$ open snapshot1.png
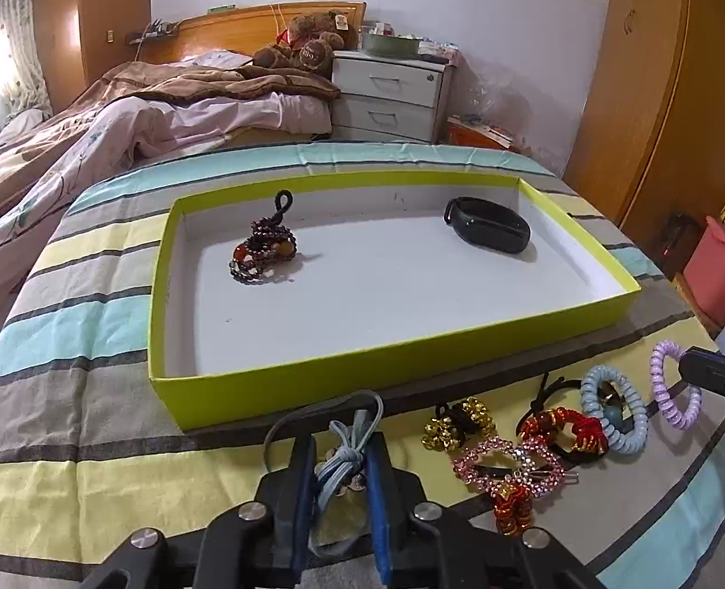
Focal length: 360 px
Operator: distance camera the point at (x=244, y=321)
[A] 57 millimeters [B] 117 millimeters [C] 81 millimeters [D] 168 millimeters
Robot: D
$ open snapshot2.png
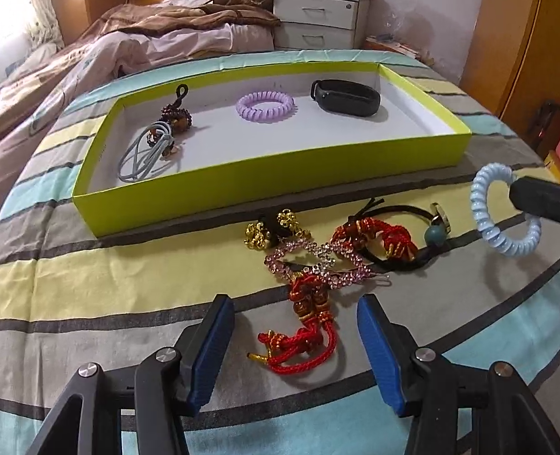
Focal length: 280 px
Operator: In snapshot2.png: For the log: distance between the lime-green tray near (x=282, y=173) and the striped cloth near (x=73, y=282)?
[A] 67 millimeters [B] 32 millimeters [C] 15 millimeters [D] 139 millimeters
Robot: D
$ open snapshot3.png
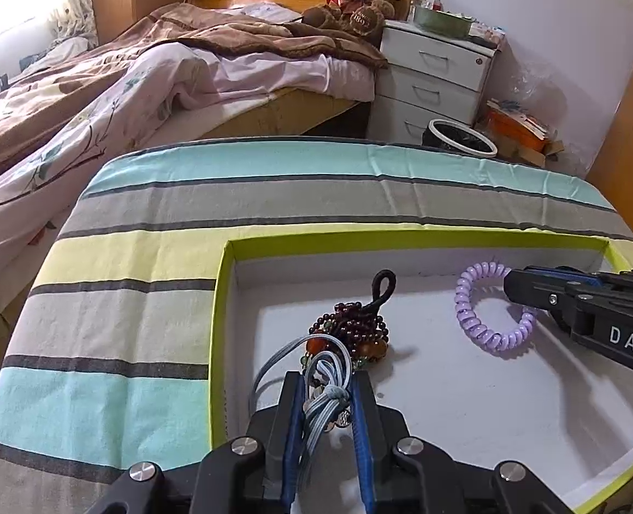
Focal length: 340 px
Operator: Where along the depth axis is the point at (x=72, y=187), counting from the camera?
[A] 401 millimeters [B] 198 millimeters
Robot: A
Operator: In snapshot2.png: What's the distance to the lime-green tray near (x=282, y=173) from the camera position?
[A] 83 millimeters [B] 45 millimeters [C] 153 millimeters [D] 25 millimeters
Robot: C
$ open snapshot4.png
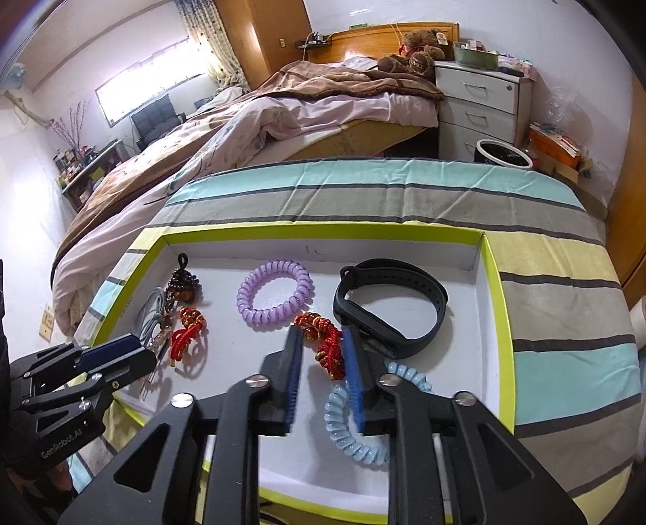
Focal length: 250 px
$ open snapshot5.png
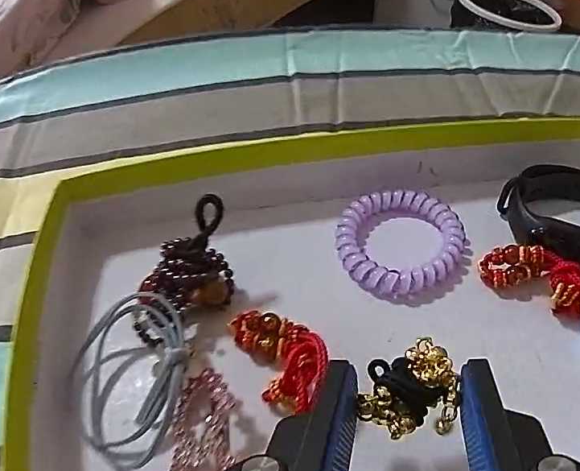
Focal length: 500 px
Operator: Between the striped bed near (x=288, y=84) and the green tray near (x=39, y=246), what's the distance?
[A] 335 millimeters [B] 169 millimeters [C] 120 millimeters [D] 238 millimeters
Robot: B
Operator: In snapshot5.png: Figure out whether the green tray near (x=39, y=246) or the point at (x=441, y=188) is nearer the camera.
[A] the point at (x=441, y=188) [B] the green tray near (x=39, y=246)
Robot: B
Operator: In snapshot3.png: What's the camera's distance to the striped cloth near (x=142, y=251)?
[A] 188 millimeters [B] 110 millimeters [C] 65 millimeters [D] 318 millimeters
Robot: A
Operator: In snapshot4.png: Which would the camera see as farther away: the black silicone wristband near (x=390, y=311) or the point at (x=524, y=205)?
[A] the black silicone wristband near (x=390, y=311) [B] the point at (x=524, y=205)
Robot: B
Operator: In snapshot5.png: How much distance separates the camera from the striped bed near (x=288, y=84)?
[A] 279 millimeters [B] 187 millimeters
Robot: A
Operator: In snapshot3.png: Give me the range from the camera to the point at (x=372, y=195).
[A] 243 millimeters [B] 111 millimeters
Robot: A
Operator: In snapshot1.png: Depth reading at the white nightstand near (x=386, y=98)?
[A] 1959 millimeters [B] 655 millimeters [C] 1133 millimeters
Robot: C
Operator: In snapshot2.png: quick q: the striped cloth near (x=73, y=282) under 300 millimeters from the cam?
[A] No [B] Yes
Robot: B
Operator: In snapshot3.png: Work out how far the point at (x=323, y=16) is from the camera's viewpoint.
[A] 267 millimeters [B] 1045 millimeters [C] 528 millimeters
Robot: B
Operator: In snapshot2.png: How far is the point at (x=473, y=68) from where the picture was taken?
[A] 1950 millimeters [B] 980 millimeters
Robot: B
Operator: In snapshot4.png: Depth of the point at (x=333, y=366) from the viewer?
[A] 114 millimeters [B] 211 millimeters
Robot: A
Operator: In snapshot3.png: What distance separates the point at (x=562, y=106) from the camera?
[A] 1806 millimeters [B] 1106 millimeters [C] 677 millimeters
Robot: B
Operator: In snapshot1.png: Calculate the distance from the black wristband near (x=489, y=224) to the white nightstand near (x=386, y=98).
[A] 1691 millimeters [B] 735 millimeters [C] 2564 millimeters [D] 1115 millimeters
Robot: D
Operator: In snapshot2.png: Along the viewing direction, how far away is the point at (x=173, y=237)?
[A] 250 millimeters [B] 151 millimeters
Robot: B
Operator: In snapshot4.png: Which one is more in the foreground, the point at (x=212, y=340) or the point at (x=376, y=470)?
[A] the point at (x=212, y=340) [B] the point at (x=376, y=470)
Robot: B
